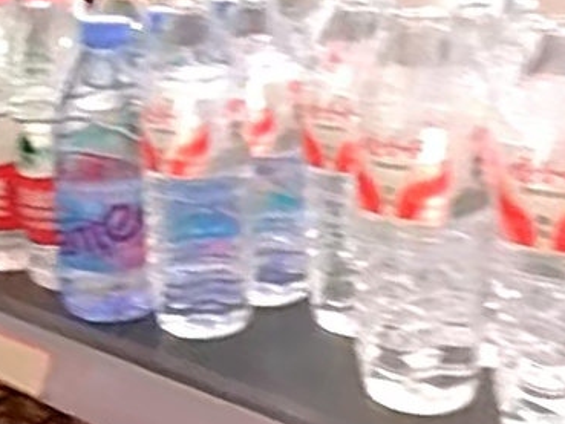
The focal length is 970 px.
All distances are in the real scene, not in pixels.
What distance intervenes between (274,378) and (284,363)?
0.011m

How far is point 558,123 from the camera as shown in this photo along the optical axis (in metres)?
0.450

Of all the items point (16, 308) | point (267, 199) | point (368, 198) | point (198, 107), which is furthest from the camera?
point (16, 308)

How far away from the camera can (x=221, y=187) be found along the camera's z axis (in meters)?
0.590

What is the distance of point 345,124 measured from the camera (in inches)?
22.02

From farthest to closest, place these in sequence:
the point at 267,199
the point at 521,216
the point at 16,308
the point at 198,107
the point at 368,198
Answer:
the point at 16,308 > the point at 267,199 > the point at 198,107 > the point at 368,198 > the point at 521,216

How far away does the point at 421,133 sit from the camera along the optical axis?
0.468m

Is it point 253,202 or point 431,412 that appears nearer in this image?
point 431,412

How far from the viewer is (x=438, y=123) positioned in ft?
1.511

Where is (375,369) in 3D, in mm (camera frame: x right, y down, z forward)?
(51, 86, 538)

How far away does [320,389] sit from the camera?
59.8 cm

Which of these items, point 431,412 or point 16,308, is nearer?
point 431,412

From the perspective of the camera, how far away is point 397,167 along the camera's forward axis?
1.556 feet

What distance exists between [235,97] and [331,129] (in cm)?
6.4

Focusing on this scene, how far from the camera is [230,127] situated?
57.1 cm

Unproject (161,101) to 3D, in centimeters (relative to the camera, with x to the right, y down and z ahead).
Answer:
(-7.1, -6.5, 56.6)

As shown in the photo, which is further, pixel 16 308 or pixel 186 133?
pixel 16 308

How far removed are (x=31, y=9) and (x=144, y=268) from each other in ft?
0.614

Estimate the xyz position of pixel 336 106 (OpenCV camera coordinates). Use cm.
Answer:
(3.1, -6.1, 56.2)

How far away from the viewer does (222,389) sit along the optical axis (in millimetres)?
634

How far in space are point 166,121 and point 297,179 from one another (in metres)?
0.100

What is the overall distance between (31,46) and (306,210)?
0.715 ft

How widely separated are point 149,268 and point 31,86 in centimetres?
15.5
